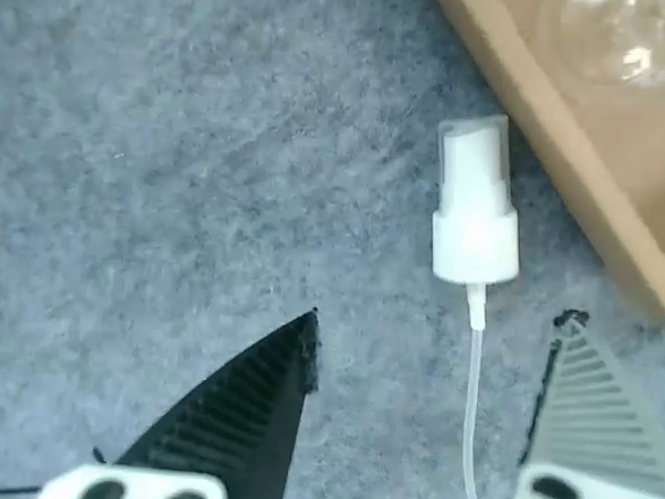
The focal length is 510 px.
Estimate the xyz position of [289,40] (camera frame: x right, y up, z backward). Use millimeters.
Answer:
(-12, 57, -139)

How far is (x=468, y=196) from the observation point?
13.0cm

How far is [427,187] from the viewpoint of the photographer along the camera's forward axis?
0.147 meters

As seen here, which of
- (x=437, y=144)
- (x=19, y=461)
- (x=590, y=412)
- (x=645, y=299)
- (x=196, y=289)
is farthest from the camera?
(x=19, y=461)

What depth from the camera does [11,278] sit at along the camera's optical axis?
17.2 cm

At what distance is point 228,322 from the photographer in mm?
168

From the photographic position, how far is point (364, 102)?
142 millimetres

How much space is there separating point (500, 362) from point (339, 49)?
0.106 meters

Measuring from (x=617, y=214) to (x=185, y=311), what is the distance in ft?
0.417

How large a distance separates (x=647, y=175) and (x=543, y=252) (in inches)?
1.31

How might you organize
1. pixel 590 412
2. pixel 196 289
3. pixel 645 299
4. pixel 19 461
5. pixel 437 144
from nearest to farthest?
pixel 590 412 → pixel 645 299 → pixel 437 144 → pixel 196 289 → pixel 19 461

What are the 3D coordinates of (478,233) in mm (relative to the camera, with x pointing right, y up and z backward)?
(37, 4, -131)

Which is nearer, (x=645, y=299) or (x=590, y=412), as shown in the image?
(x=590, y=412)

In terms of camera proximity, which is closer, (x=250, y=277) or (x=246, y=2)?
(x=246, y=2)

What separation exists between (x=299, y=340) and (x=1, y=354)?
125 mm

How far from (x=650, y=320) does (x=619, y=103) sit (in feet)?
0.213

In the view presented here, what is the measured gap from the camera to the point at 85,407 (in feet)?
0.607

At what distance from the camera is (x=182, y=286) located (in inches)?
6.51

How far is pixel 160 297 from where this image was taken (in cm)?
16.8

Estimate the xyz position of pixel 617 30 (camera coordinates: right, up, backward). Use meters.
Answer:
(0.072, 0.055, -0.129)

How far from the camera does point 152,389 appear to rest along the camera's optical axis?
0.588ft
